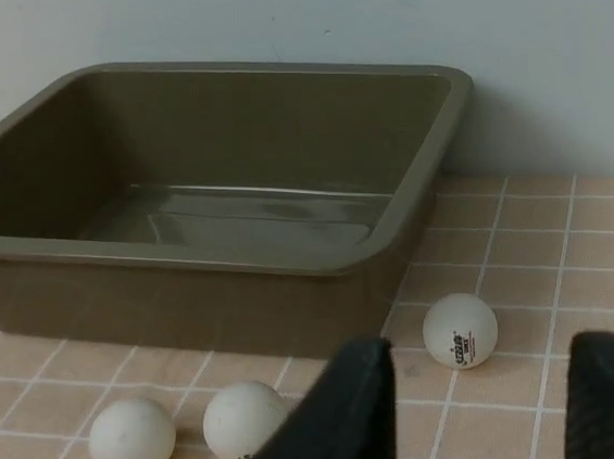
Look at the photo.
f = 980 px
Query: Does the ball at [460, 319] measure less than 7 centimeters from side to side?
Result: Yes.
